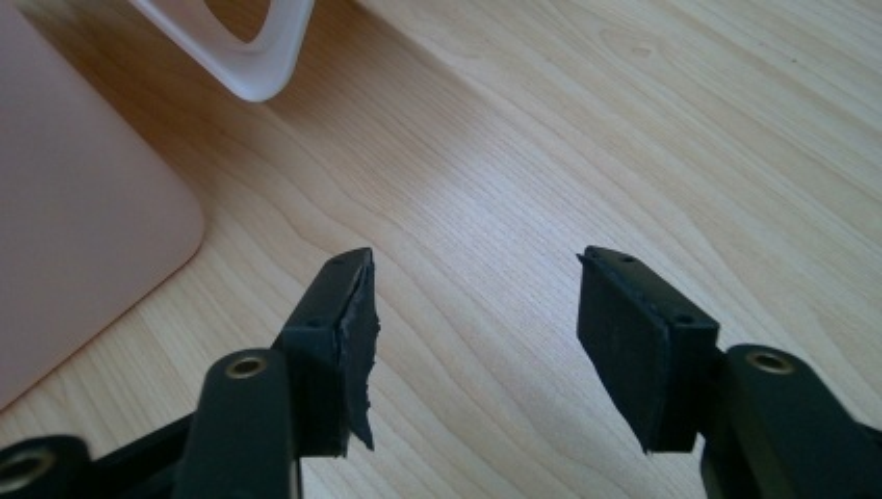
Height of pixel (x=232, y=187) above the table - 0.0 cm
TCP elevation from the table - 7.1 cm
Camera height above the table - 17.8 cm
